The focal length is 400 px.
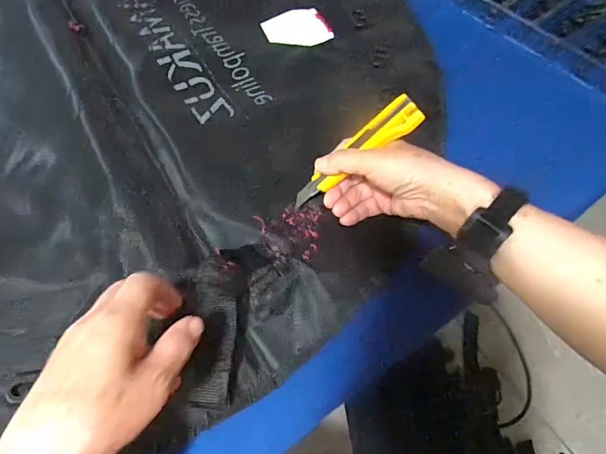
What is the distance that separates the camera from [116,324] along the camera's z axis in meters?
0.244

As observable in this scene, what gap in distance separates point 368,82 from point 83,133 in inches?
14.85

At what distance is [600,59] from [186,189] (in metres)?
0.550

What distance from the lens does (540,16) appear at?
568 mm

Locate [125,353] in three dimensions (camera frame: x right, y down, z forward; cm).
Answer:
(-10.5, 7.5, 23.9)

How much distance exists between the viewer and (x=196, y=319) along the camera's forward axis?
0.993ft

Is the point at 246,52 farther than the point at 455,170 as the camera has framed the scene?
Yes

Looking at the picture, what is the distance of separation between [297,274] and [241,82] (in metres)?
0.298

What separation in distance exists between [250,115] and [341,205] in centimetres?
19.0

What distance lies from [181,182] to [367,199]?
218 mm

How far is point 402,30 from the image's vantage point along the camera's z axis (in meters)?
0.573

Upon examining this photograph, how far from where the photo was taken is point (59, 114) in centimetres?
54.1

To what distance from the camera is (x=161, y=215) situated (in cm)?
44.9

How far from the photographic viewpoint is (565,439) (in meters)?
0.973

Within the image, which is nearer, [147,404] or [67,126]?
[147,404]

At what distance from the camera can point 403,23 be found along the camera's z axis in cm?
57.6

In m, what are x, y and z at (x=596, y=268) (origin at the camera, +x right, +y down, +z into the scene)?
(0.221, 0.031, 0.304)

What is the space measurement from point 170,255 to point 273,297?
12.0 cm

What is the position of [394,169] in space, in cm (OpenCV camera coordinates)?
(8.5, -5.3, 37.4)

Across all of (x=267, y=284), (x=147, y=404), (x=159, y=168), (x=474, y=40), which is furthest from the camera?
(x=474, y=40)

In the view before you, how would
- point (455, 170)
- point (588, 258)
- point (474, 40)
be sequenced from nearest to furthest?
point (588, 258), point (455, 170), point (474, 40)

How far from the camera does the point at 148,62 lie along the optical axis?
55.8 centimetres
